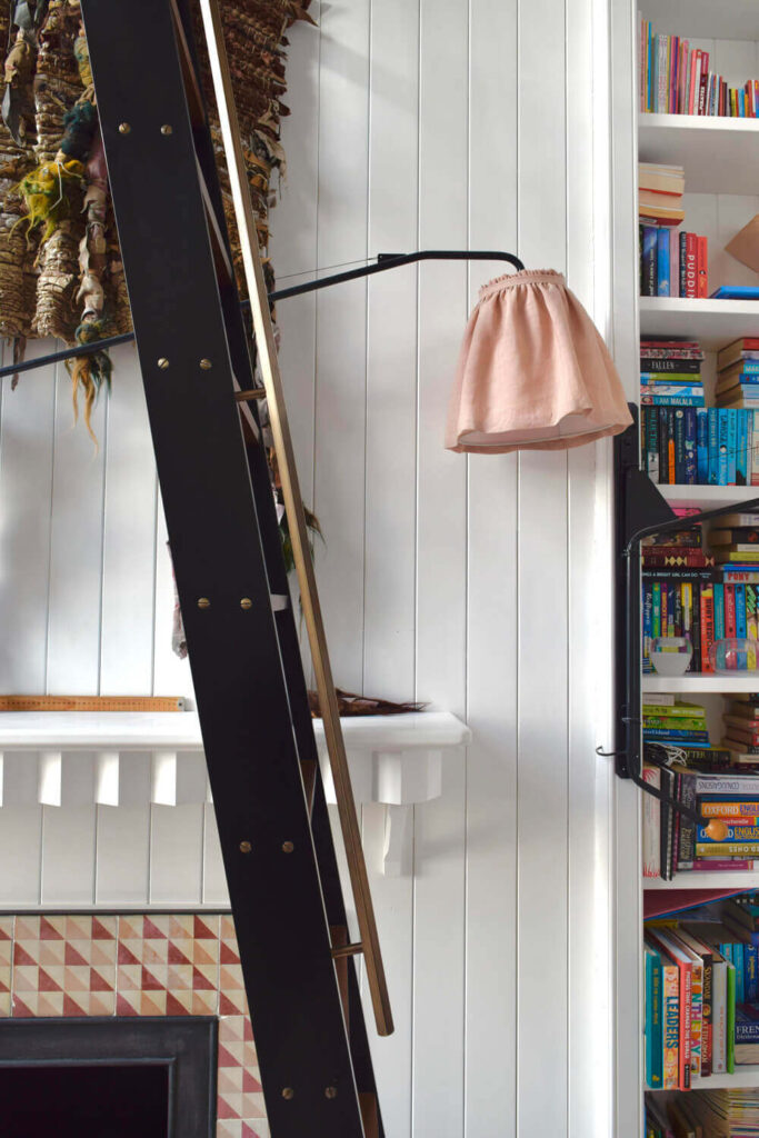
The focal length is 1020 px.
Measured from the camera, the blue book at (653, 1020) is 2.07 m away.
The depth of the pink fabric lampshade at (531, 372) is 1.91 m.
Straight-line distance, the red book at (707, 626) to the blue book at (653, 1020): 0.83 m.
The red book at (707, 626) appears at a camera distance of 2.27 m.
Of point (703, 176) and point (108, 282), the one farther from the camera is point (703, 176).
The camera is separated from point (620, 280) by 2.11 m.
